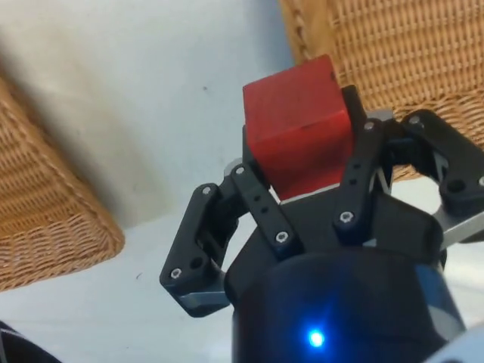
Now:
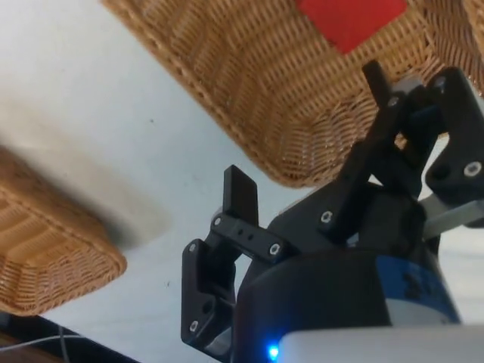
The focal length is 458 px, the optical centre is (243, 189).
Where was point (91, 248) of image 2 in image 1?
[95, 220]
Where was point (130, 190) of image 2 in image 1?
[145, 163]
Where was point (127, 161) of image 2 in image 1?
[156, 130]
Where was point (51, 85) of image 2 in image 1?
[111, 22]
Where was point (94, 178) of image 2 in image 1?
[110, 142]
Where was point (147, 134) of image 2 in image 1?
[192, 104]
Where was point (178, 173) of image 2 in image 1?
[206, 154]
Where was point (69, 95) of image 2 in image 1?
[126, 40]
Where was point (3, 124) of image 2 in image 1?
[31, 56]
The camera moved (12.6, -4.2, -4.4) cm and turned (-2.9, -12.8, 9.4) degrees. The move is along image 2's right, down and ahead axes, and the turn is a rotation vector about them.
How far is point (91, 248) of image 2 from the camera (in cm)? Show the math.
Match in image 1: (95, 220)
Lens distortion: small
Without the rotation = (95, 220) rotated by (2.9, 12.8, -9.4) degrees = (207, 210)
Shift in x = 207 - 91 = 116 px
Pixels from centre = 207 - 243 = -36 px
Depth = (focal length × move right - pixels from centre × move ahead) / shift = (458 × 12.6 - (-36) × (-4.4)) / 116 = (5770.8 - 158.4) / 116 = 5612.4 / 116 = 48.4 cm
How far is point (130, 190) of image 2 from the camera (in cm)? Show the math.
Match in image 1: (145, 163)
Lens distortion: small
Without the rotation = (145, 163) rotated by (2.9, 12.8, -9.4) degrees = (243, 148)
Shift in x = 243 - 130 = 113 px
Pixels from centre = 243 - 243 = 0 px
Depth = (focal length × move right - pixels from centre × move ahead) / shift = (458 × 12.6 - 0 × (-4.4)) / 113 = (5770.8 - 0) / 113 = 5770.8 / 113 = 51.1 cm
